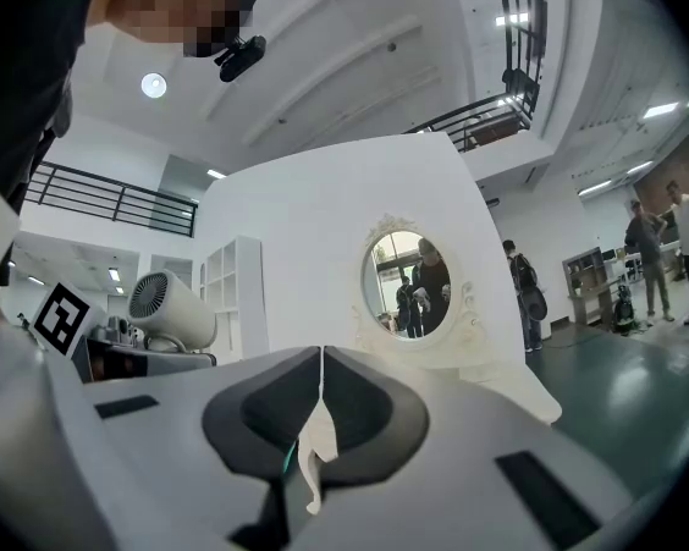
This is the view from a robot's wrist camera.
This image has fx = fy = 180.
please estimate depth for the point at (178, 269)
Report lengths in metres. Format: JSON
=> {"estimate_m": 2.96}
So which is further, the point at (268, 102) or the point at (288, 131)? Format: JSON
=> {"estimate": "point at (288, 131)"}
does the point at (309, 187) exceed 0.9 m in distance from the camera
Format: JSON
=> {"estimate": true}
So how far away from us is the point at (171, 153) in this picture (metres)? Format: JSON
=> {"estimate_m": 2.89}
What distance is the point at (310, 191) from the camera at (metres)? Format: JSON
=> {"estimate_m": 1.32}
